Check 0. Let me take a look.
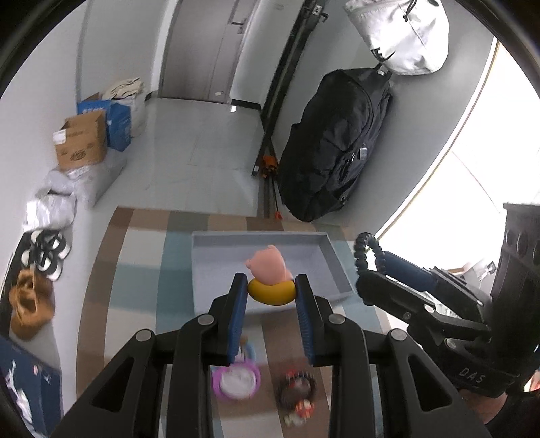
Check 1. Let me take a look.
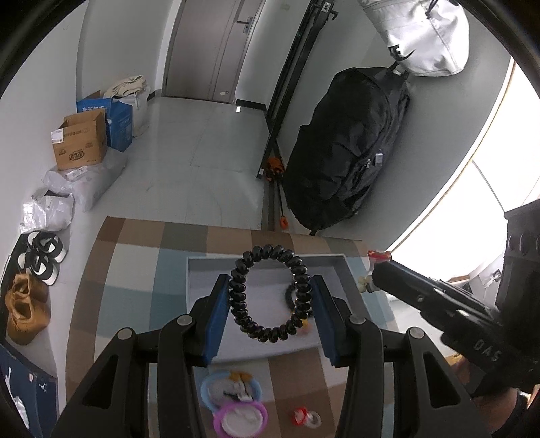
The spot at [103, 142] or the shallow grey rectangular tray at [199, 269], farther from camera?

The spot at [103, 142]

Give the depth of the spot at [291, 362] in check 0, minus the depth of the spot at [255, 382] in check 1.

4.3 cm

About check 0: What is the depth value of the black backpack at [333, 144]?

42.7 cm

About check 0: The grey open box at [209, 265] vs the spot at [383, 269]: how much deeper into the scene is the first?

11.3 cm

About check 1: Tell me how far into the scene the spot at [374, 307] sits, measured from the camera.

27.1 cm

